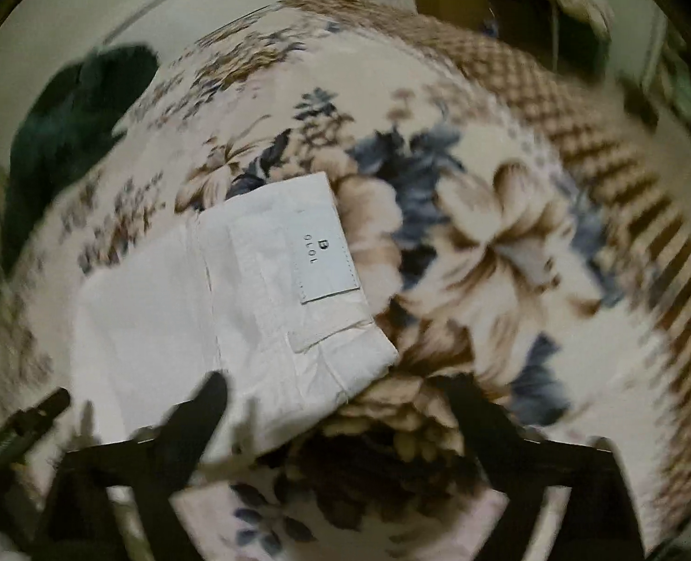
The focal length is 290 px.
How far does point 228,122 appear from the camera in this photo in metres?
0.364

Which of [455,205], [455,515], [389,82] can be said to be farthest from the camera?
[389,82]

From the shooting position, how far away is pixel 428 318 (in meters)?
0.197

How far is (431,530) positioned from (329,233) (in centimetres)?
24.4

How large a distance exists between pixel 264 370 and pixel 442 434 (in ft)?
0.446

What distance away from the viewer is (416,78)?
11.94 inches

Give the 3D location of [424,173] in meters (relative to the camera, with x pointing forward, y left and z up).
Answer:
(0.241, -0.072, 0.097)

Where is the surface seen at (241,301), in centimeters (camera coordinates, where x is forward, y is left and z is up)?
(22.0, 8.4, -1.7)

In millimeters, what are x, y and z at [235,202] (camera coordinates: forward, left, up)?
(240, 99, 71)

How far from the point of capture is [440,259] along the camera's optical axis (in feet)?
0.689

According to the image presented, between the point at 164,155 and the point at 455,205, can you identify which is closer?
the point at 455,205

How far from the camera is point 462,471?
0.506 feet

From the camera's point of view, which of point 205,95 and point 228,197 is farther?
point 205,95

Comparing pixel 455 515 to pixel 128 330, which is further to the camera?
pixel 128 330

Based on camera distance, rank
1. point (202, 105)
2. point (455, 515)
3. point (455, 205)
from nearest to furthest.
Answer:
point (455, 515) → point (455, 205) → point (202, 105)

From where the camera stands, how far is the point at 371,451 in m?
0.173

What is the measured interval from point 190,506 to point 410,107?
47.3 centimetres

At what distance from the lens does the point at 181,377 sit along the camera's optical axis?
216 millimetres

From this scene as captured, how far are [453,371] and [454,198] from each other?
141 millimetres

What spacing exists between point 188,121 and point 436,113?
429 millimetres

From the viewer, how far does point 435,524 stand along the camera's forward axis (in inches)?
5.59

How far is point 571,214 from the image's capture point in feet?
0.654

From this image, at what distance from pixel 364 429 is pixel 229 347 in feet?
0.404
